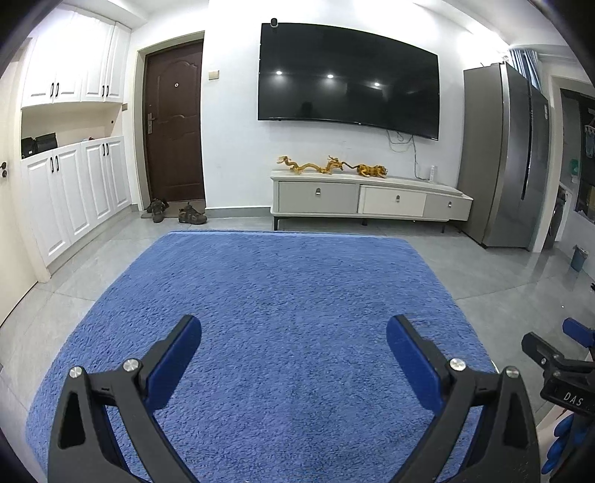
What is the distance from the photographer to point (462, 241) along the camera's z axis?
1633 mm

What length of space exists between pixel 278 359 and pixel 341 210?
1.522m

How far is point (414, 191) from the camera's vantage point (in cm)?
158.5

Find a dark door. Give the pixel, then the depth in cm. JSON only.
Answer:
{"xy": [175, 123], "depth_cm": 201.9}

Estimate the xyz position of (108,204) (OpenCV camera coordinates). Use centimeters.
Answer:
(-198.2, -49.1, 180.6)

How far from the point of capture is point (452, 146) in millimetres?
1651

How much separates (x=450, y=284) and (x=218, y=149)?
1931 mm

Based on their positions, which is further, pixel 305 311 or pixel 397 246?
pixel 397 246

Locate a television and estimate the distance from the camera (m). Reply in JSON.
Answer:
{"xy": [348, 78], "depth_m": 1.340}

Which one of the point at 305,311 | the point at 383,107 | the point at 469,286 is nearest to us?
the point at 305,311

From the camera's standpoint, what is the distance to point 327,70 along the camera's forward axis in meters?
1.305

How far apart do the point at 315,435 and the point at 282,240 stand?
0.388 meters

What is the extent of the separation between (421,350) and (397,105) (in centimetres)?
199.1

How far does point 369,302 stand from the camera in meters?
0.317

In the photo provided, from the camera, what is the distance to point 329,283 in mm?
360

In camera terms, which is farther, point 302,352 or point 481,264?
point 481,264

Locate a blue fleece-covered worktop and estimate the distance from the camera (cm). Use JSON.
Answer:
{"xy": [283, 316], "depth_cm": 29.4}

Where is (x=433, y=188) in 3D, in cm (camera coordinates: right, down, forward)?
(117.2, -52.4, 161.6)

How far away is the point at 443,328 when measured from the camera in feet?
0.855

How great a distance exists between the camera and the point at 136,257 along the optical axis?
4.396 ft
